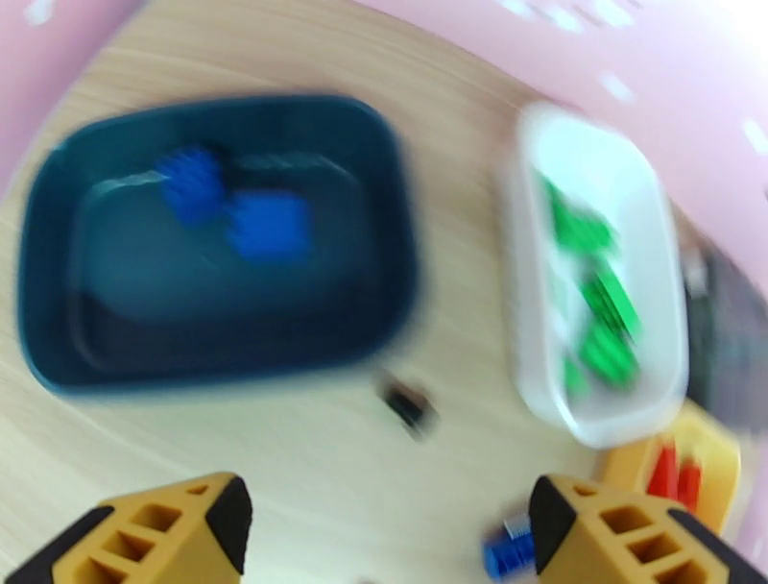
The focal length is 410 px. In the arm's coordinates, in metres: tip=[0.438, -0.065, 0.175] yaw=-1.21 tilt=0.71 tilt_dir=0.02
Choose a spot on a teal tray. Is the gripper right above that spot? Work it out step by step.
Teal tray: at (385, 192)
Where the gripper would land: (315, 422)
Error right in the image ~ 0.034 m
Error up in the image ~ 0.141 m
Image right, in the arm's axes = (cos(yaw), sin(yaw)) = (cos(-1.21), sin(-1.21)) = (0.353, -0.936)
Image up, in the arm's axes = (-sin(yaw), cos(yaw)) = (0.936, 0.353)
Move = error right * image right + error up * image up = 0.034 * (0.353, -0.936) + 0.141 * (0.936, 0.353) = (0.144, 0.018) m
New position = tip + move = (0.438, -0.065) + (0.144, 0.018) = (0.582, -0.047) m
Length of the move = sqrt(0.144**2 + 0.018**2) = 0.145 m
Lined up (within 0.02 m)? 0.145 >= 0.02, so no
